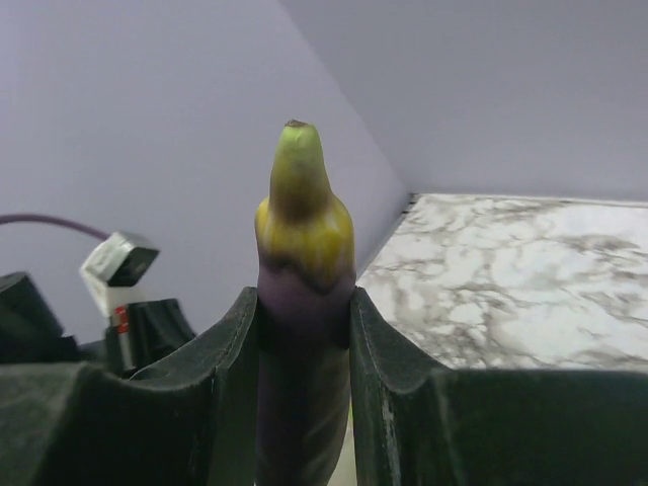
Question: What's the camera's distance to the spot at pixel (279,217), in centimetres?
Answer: 10.6 cm

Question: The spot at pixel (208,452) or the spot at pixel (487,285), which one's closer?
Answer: The spot at pixel (208,452)

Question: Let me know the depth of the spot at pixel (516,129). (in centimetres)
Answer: 62.1 cm

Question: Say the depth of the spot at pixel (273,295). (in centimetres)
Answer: 11.7 cm

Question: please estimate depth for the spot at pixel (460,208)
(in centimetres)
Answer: 80.1 cm

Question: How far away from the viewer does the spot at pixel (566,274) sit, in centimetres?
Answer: 56.8 cm

